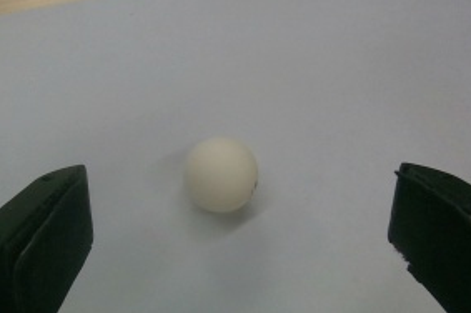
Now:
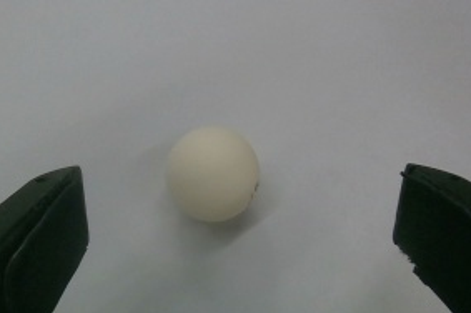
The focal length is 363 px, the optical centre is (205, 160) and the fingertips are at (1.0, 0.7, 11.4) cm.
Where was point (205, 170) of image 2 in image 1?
[214, 169]
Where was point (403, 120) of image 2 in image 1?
[388, 135]
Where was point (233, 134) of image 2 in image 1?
[236, 142]
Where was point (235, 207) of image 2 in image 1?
[238, 200]
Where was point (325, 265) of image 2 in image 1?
[319, 254]
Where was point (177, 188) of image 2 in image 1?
[191, 186]
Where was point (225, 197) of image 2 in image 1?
[230, 191]
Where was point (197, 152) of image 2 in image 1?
[207, 155]
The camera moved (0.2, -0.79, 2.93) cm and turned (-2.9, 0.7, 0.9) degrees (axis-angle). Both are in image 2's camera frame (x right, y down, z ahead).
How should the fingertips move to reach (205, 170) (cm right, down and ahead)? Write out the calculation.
Match in image 1: (214, 169)
Lens distortion: small
With the camera's turn undone = (214, 169) rotated by (2.9, -0.7, -0.9) degrees = (210, 151)
Disparity in y = 151 - 170 = -19 px
Pixels from centre = 151 - 160 = -9 px
Depth = (focal length * move down - pixels from centre * move ahead) / disparity = (363 * (-0.79) - (-9) * 2.93) / (-19) = (-286.77 - (-26.37)) / (-19) = -260.4 / (-19) = 13.7 cm
Right of the camera = (x - centre x) * depth / focal length = (205 - 205) * 13.7 / 363 = 0.0 cm
Down from the camera = (y - centre y) * depth / focal length = (170 - 160) * 13.7 / 363 = 0.4 cm
From the fingertips = (right, down, depth) - fingertips = (0.0, 0.4, 13.7) - (1.0, 0.7, 11.4) = (-1.0, -0.3, 2.3) cm
Between the fingers? no
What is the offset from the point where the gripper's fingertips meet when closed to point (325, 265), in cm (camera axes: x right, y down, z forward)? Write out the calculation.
Match in image 1: (319, 254)
Lens distortion: small
With the camera's turn undone = (319, 254) rotated by (2.9, -0.7, -0.9) degrees = (314, 233)
Disparity in y = 233 - 265 = -32 px
Pixels from centre = 233 - 160 = 73 px
Depth = (focal length * move down - pixels from centre * move ahead) / disparity = (363 * (-0.79) - 73 * 2.93) / (-32) = (-286.77 - 213.89) / (-32) = -500.66 / (-32) = 15.6 cm
Right of the camera = (x - centre x) * depth / focal length = (325 - 205) * 15.6 / 363 = 5.2 cm
Down from the camera = (y - centre y) * depth / focal length = (265 - 160) * 15.6 / 363 = 4.5 cm
From the fingertips = (right, down, depth) - fingertips = (5.2, 4.5, 15.6) - (1.0, 0.7, 11.4) = (4.2, 3.8, 4.2) cm
Between the fingers? no
